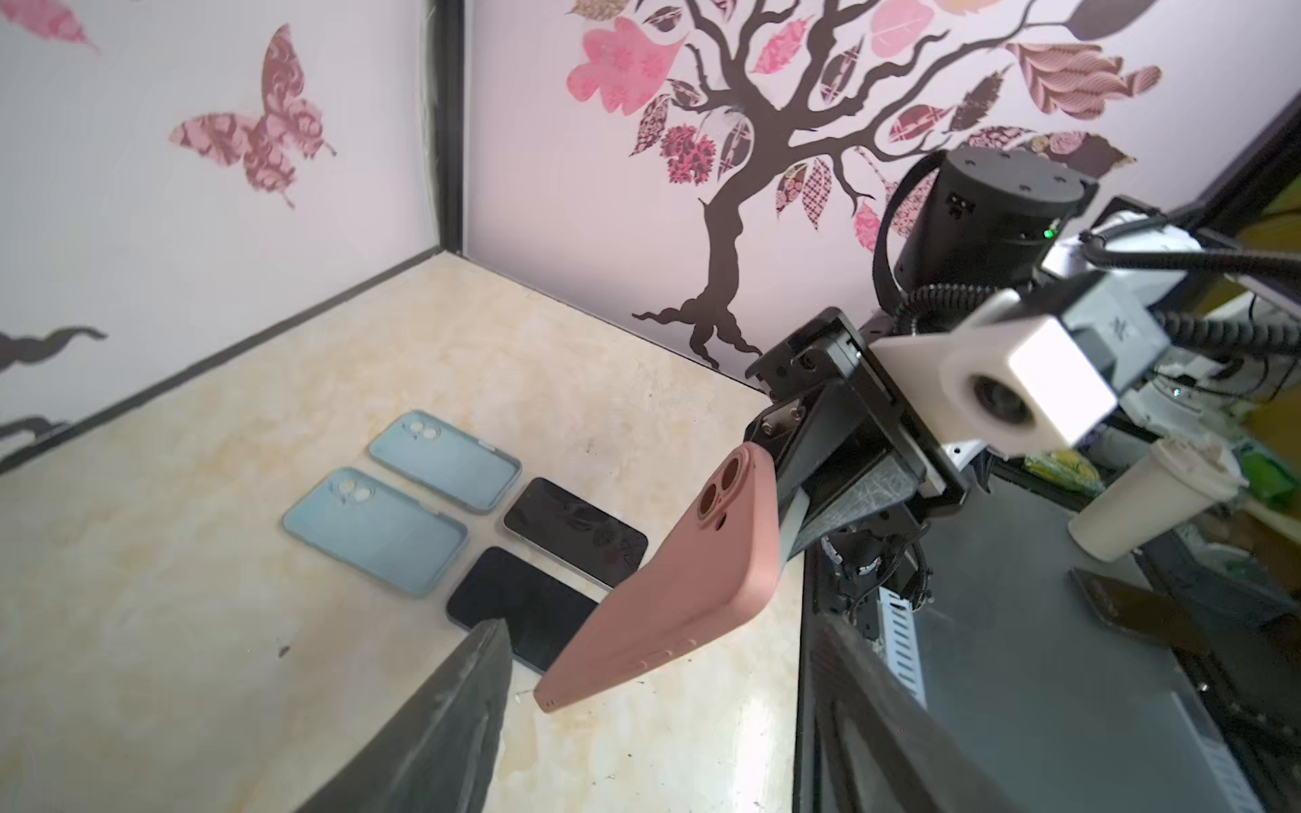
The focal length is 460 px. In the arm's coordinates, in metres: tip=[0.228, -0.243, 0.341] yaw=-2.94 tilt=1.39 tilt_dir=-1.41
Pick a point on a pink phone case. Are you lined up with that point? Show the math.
Pink phone case: at (675, 585)
Going straight down, the gripper lands: below the image
Error right in the image ≈ 0.023 m
Error up in the image ≈ 0.053 m
Image right, in the arm's axes = (cos(yaw), sin(yaw)) = (cos(-2.94), sin(-2.94)) = (-0.980, -0.200)
Image up, in the arm's axes = (-sin(yaw), cos(yaw)) = (0.200, -0.980)
Move = error right × image right + error up × image up = 0.023 × (-0.980, -0.200) + 0.053 × (0.200, -0.980) = (-0.012, -0.057) m
Goal = tip + move = (0.228, -0.243) + (-0.012, -0.057) = (0.216, -0.300) m
Length of the move = √((-0.012)² + (-0.057)²) = 0.058 m
Lined up (within 0.02 m)? 0.058 ≥ 0.02, so no
